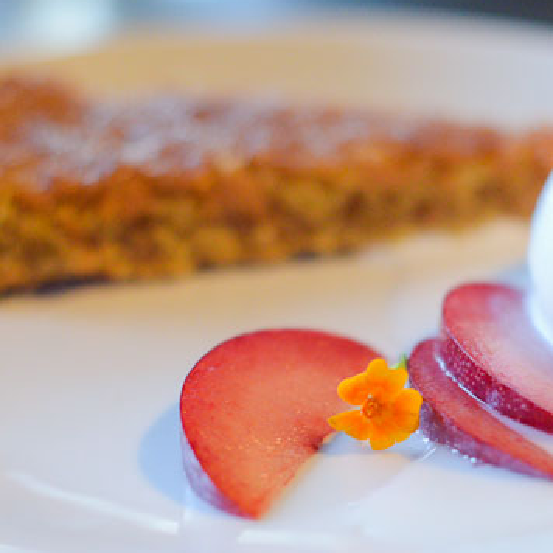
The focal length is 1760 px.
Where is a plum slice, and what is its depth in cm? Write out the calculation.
Position in the image: (263, 412)
Edges: (196, 491), (328, 333)
Size in pixels = √((328 − 196)² + (491 − 333)²) = 206 px
True size ≈ 3.1 cm
Depth = focal length × true size ÷ size in pixels = 1760 × 3.1 ÷ 206 = 26.5 cm
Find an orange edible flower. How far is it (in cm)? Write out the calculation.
Position in the image: (378, 406)
Edges: (353, 437), (406, 372)
Size in pixels = √((406 − 353)² + (437 − 372)²) = 84 px
True size ≈ 1.2 cm
Depth = focal length × true size ÷ size in pixels = 1760 × 1.2 ÷ 84 = 25.1 cm
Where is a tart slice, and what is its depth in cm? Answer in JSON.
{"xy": [191, 182], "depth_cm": 31.5}
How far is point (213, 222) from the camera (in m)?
0.319
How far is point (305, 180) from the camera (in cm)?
32.2
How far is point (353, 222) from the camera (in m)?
0.327
